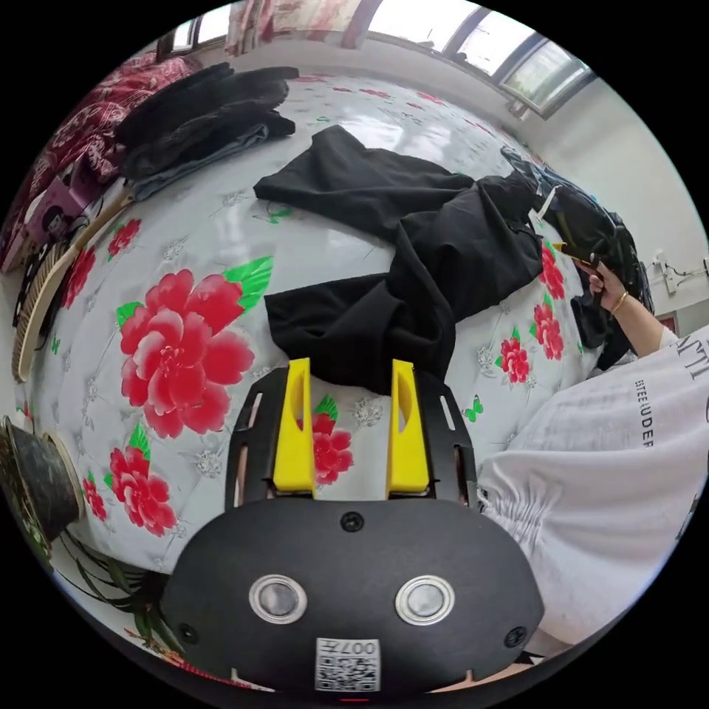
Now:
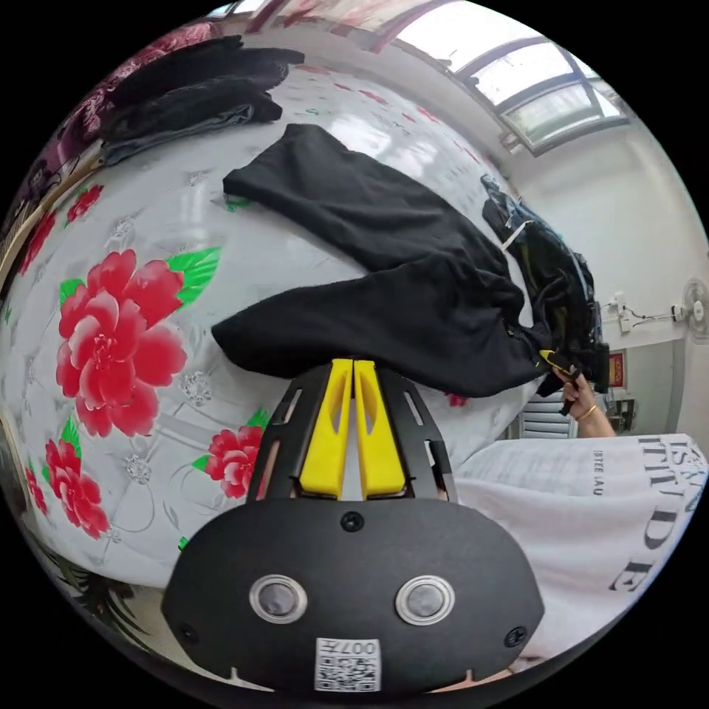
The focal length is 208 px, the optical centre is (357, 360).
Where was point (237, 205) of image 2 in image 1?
[279, 216]
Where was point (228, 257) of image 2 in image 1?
[280, 263]
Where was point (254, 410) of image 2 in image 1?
[320, 398]
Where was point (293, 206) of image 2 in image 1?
[330, 208]
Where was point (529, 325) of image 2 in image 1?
[580, 294]
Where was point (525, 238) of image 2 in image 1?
[558, 204]
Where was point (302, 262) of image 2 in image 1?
[349, 258]
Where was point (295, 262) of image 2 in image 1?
[343, 259]
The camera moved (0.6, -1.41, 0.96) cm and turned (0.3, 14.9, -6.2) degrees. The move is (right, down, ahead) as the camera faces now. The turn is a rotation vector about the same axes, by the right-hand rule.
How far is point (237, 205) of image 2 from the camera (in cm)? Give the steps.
In image 1: (279, 216)
Lens distortion: too large to triangulate
Depth by eye ~ 17.3 cm
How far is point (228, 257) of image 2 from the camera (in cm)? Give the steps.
In image 1: (280, 263)
Lens distortion: too large to triangulate
Depth by eye ~ 16.8 cm
